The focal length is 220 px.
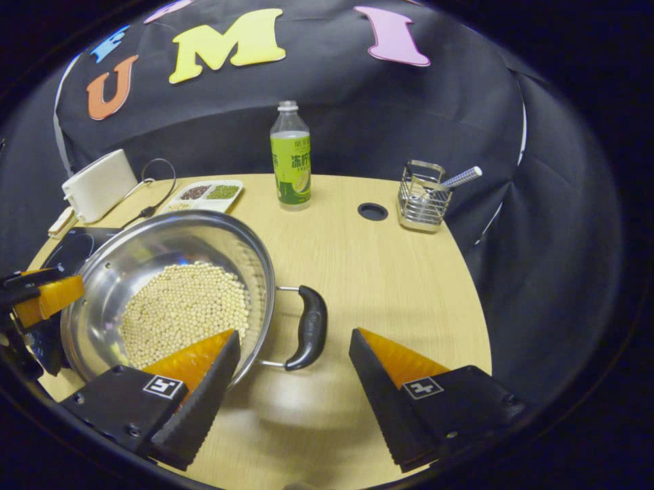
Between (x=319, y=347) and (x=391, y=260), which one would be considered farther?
(x=391, y=260)

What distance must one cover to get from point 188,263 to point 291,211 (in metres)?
0.206

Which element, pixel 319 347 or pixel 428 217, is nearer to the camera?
pixel 319 347

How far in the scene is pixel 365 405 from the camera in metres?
0.156

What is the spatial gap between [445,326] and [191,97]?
803 mm

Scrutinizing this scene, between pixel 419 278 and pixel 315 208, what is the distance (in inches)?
9.01

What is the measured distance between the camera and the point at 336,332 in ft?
0.720

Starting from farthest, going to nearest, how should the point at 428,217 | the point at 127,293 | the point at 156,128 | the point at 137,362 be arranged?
the point at 156,128
the point at 428,217
the point at 127,293
the point at 137,362

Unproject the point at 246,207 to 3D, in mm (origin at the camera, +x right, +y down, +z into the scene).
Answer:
(-151, -82, 390)

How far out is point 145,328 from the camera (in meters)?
0.176

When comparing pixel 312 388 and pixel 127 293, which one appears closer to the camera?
pixel 312 388

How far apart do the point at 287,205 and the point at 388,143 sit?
1.251ft

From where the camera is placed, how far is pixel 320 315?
155 millimetres

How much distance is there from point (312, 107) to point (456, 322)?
0.595 metres

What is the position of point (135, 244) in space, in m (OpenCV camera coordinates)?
(-0.261, -0.003, 0.213)

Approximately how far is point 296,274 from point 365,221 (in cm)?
16.9

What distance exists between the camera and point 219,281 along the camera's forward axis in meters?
0.244

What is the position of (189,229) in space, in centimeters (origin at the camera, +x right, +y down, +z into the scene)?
(-17.9, -2.5, 24.4)

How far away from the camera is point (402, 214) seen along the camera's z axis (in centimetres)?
35.5

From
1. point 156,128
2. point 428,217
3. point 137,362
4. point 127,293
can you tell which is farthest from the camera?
point 156,128

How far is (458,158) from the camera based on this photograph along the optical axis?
0.541m

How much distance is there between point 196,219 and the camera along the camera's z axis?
24.0 centimetres

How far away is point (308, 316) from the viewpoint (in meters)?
0.154
